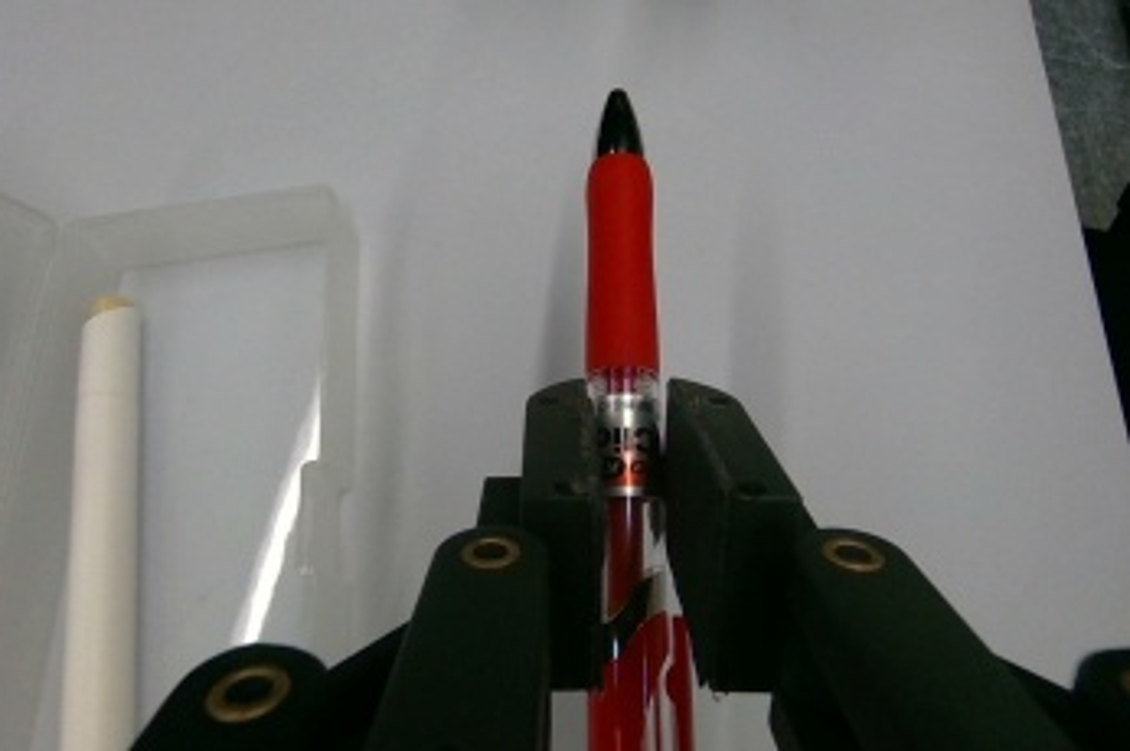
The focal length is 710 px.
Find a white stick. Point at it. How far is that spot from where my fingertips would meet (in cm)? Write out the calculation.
Where the fingertips would meet: at (625, 439), depth ≈ 11.4 cm
White stick: at (99, 612), depth ≈ 15.0 cm
Forward = object depth - fingertip depth = 15.0 - 11.4 = 3.6 cm
Right of the fingertips ≈ -10.9 cm
Down from the fingertips ≈ 3.9 cm
Total distance = √(forward² + right² + down²) = √(3.6² + (-10.9)² + 3.9²) = 12.1 cm
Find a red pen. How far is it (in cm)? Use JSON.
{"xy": [638, 703], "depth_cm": 8.4}
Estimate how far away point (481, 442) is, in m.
0.167
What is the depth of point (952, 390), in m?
0.160
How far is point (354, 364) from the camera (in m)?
0.178
